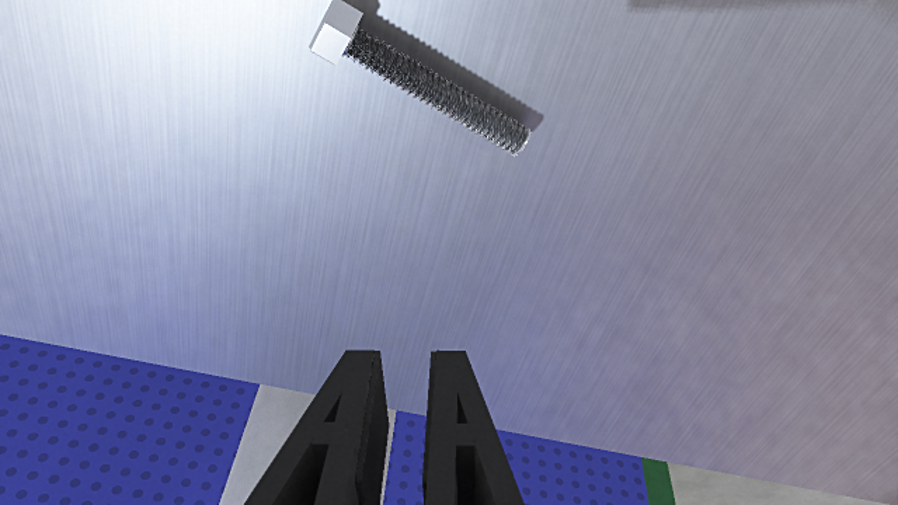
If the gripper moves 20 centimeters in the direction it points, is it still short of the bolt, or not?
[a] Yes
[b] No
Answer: [b]
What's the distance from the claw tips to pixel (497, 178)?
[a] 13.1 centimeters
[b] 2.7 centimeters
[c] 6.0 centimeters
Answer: [a]
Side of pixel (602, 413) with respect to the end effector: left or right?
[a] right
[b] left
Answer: [a]
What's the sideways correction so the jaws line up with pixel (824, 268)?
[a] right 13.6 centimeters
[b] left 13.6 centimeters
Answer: [a]
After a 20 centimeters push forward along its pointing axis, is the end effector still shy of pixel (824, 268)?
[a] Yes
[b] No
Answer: [b]
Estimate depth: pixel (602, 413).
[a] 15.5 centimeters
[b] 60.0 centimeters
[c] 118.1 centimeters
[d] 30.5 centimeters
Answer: [d]
